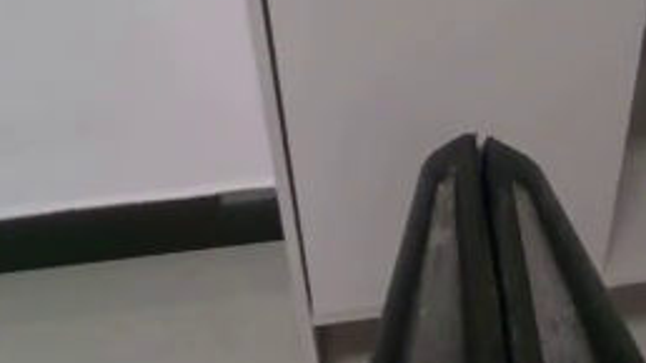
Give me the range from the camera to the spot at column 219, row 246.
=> About 98.8 cm
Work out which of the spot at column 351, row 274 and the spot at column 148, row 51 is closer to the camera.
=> The spot at column 351, row 274
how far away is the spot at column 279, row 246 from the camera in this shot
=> About 98.0 cm
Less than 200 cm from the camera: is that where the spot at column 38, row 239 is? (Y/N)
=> Y
